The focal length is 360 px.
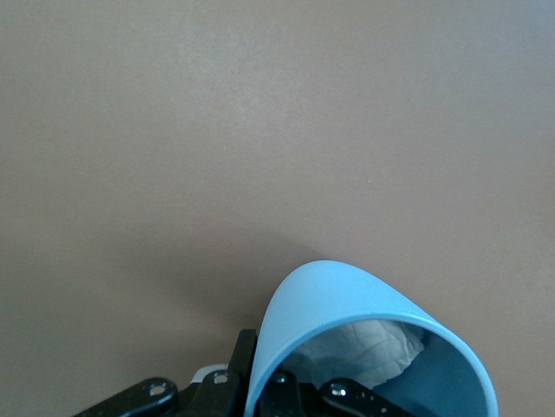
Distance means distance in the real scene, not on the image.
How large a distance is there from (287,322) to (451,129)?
15.4cm

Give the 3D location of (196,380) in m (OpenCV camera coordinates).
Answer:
(-0.046, 0.099, 0.203)

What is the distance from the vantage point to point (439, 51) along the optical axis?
0.663 ft

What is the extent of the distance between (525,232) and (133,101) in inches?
9.48

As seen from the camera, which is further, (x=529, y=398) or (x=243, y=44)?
(x=529, y=398)

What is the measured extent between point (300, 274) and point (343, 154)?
73mm

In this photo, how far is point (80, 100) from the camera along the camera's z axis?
0.649 feet

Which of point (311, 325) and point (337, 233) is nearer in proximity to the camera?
point (311, 325)

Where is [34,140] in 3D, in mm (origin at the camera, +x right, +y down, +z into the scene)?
(-135, -37, 199)

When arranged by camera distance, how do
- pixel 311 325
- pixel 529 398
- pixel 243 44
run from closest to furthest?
pixel 311 325 < pixel 243 44 < pixel 529 398

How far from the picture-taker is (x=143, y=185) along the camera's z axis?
203 millimetres

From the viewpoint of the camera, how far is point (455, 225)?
210 millimetres

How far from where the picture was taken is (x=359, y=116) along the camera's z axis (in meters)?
0.204

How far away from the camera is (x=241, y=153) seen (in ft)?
0.667

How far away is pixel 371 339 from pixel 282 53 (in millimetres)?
156

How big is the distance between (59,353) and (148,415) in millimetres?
143

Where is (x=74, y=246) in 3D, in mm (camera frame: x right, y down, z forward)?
(-116, 22, 204)

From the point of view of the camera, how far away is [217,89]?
20.0 centimetres

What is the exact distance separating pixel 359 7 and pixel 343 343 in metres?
0.178

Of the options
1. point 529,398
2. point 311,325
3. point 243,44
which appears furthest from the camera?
point 529,398

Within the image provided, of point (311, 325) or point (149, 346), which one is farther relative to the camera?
point (149, 346)

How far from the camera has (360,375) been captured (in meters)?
0.159

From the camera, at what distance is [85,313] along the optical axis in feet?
0.679
